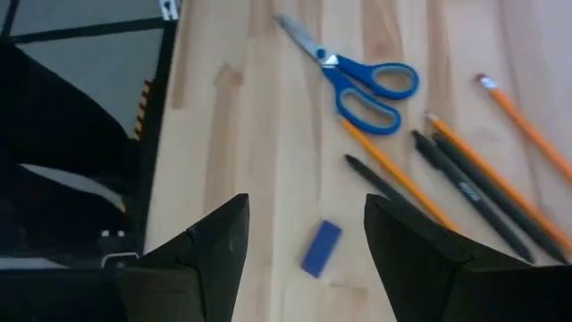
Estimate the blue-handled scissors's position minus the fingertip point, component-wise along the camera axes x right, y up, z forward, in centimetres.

(6.0, 11.3, 19.2)

